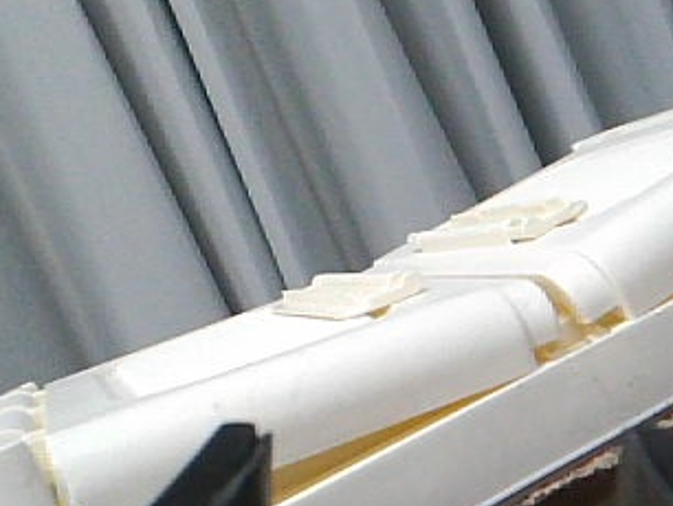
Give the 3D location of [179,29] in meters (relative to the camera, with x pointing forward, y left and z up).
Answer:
(0.821, 0.117, 0.168)

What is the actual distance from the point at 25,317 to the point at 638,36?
58.5cm

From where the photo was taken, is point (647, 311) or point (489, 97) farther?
point (489, 97)

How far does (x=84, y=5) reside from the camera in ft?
2.660

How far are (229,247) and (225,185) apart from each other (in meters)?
0.046

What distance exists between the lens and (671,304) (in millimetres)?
319

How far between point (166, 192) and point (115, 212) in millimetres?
39

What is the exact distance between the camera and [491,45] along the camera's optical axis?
0.925 m

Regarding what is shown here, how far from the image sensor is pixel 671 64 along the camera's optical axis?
3.191ft

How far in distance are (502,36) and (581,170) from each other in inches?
18.80

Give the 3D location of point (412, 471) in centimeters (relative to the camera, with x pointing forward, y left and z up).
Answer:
(29.7, -2.1, -5.9)

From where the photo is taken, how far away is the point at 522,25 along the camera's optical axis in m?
0.918

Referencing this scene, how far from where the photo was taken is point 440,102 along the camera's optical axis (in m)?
0.902

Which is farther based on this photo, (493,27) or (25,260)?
(493,27)

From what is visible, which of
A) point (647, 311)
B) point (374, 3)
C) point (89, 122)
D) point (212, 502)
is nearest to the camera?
point (212, 502)

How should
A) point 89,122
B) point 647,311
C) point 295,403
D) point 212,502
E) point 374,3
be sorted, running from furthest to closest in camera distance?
point 374,3
point 89,122
point 647,311
point 295,403
point 212,502

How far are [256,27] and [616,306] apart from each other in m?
0.592

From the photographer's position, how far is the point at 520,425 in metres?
0.305

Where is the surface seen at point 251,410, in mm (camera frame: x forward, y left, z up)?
(290, 22, -41)

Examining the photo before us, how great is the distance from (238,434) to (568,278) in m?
0.227

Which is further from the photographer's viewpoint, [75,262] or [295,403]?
[75,262]

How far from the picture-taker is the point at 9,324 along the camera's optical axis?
2.569 feet

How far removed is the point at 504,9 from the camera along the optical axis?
922 millimetres
